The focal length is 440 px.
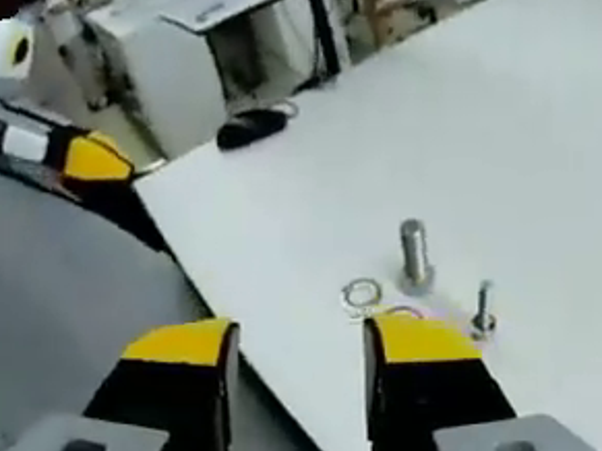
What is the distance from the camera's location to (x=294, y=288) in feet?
1.320

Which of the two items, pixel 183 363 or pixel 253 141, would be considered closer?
pixel 183 363

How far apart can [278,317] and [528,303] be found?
20.9 centimetres

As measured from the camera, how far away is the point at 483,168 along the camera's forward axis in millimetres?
452

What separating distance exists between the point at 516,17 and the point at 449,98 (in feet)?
1.216

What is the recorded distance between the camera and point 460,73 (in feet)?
2.082

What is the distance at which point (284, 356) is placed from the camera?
13.67 inches

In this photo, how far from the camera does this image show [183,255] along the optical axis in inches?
18.66

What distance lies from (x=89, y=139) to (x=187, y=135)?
197.2 cm

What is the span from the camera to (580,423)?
0.756 feet

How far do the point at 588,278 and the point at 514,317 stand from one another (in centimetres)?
7.6

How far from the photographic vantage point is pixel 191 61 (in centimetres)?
198.5

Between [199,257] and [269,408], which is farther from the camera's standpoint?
[199,257]

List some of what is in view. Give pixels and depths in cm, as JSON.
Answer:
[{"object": "bolt", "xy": [483, 307], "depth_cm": 29.6}, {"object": "washer", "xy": [363, 294], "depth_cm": 37.6}, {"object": "upright stud", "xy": [416, 251], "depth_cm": 33.0}]

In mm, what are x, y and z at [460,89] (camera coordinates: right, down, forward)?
(237, -189, 592)

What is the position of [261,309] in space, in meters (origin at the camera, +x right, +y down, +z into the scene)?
(-0.034, 0.077, 0.393)

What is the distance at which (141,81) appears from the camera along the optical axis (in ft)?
6.480

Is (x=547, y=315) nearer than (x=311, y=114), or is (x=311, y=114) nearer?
(x=547, y=315)
